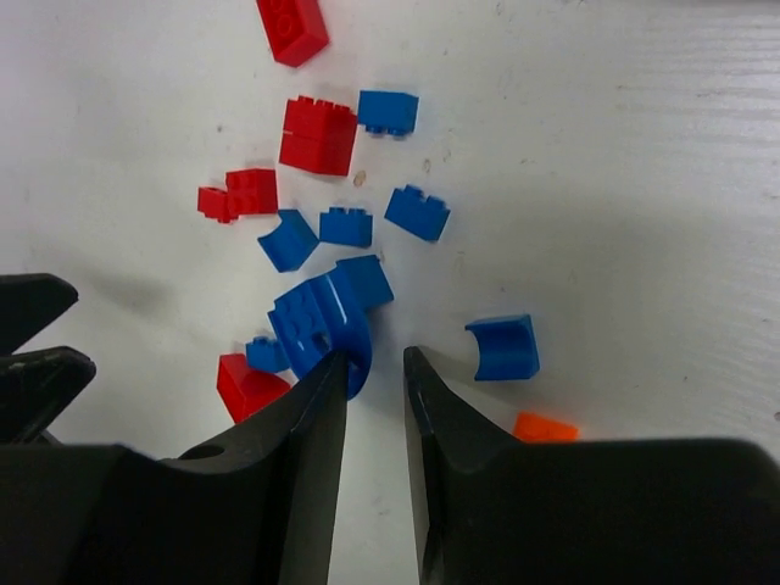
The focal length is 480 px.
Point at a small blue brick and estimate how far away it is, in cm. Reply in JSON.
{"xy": [343, 226], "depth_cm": 15.2}
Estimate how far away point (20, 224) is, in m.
0.30
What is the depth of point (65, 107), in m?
0.25
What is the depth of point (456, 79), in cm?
13.0
